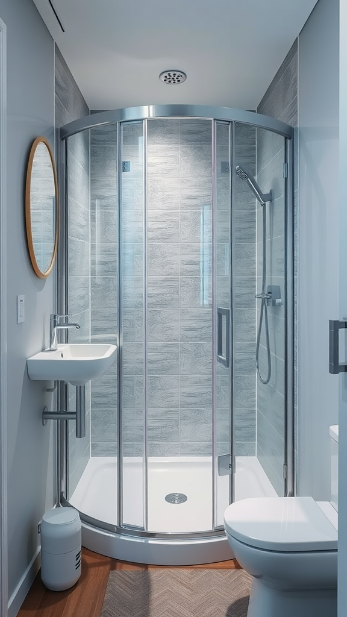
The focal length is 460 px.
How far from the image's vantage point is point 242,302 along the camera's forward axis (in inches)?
89.4

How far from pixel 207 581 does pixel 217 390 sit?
83 centimetres

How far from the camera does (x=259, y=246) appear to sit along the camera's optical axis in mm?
2330

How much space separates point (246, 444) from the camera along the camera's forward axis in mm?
2398

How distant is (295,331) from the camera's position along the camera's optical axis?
8.01ft

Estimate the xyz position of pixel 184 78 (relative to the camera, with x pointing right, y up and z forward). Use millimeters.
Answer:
(65, 1410, 2826)

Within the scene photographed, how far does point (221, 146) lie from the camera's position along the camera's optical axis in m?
2.18

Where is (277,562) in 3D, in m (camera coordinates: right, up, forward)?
(0.34, -0.82, 1.49)

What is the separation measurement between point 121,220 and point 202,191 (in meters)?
0.42

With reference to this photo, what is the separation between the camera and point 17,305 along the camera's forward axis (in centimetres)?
187

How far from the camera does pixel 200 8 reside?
2125 mm

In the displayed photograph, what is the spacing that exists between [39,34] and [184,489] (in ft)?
7.81

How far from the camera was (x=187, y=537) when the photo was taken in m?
2.17

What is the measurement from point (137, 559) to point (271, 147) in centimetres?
211

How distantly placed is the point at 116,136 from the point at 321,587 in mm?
2042

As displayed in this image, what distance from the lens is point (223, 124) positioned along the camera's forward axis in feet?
7.14

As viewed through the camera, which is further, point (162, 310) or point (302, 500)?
point (162, 310)

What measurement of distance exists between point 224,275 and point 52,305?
91 centimetres

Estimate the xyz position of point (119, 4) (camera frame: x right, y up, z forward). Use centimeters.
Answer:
(-25, 138, 210)

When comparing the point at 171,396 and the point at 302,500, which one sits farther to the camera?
the point at 171,396
